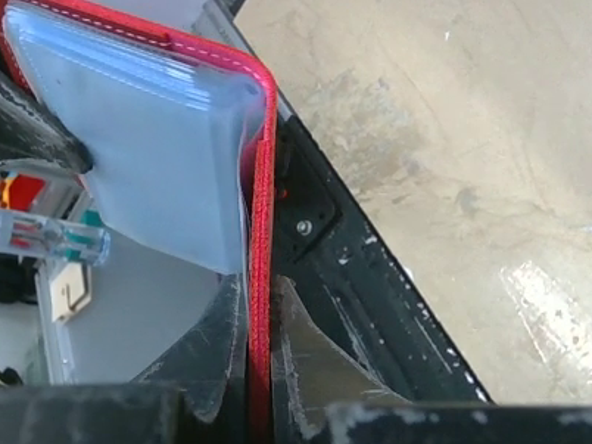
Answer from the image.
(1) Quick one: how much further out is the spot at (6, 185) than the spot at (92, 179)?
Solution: About 1.049 m.
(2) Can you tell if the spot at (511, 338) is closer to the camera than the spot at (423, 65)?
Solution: Yes.
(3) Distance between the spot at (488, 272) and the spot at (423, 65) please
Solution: About 0.174 m.
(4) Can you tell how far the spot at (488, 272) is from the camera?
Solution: About 0.390 m.
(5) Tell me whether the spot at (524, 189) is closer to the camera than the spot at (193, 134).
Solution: No.
